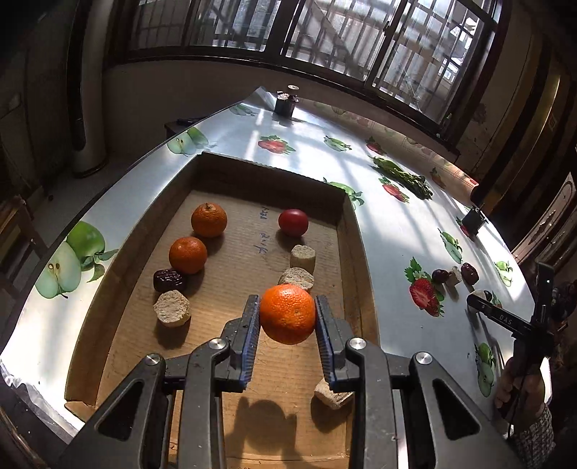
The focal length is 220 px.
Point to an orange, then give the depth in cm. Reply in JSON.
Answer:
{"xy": [287, 313], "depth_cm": 10.3}

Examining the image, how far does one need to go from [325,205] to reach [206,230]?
162 mm

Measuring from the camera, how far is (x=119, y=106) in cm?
108.7

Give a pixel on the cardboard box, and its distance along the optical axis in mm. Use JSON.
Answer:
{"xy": [346, 231], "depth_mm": 257}

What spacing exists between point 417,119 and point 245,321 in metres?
1.579

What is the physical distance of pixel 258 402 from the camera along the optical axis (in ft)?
0.418

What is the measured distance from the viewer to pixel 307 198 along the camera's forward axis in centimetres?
28.8

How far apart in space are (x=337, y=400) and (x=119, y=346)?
0.539 feet

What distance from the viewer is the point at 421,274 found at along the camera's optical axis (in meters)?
0.274

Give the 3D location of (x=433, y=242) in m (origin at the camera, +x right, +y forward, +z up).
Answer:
(0.267, 0.344, 0.001)

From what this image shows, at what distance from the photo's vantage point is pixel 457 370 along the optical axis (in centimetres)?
17.9

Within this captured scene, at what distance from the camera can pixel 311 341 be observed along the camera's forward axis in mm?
171

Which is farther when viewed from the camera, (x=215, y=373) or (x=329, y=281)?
(x=329, y=281)

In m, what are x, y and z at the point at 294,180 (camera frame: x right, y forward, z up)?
(0.009, 0.274, 0.079)

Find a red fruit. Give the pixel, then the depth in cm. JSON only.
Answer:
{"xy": [293, 222], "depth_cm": 23.1}

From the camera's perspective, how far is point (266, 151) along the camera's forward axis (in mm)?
381

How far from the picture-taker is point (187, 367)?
6.4cm

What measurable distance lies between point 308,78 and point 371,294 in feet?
4.173

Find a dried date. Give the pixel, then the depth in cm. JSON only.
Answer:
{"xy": [169, 280], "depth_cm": 15.4}

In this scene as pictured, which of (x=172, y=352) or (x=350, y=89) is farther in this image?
(x=350, y=89)

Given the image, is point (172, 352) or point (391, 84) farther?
point (391, 84)
